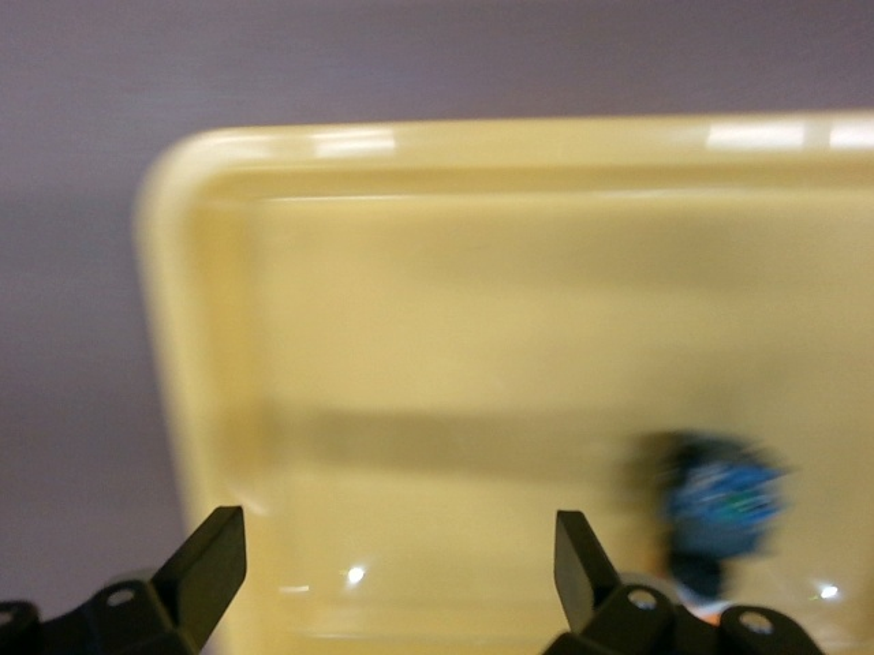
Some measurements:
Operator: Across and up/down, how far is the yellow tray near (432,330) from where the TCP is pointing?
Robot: Right: 0.8 centimetres, up: 5.3 centimetres
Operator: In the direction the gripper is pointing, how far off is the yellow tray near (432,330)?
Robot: 5.5 centimetres
